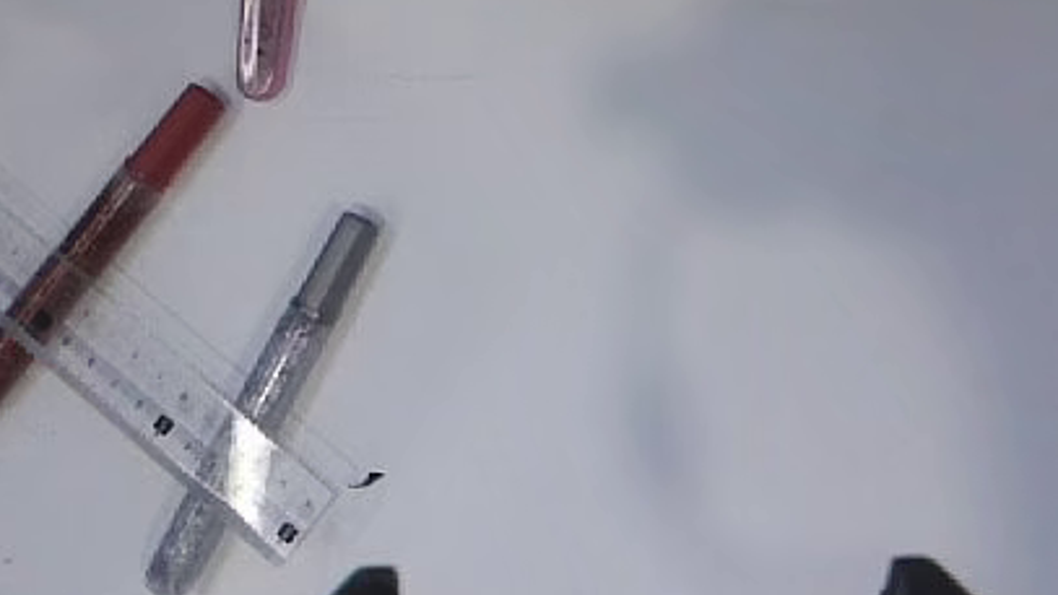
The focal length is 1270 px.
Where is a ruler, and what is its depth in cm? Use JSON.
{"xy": [115, 352], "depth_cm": 39.0}
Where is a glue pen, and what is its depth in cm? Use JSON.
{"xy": [152, 170], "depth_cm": 38.5}
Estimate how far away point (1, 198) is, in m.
0.41
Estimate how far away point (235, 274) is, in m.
0.39
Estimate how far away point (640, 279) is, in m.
0.37
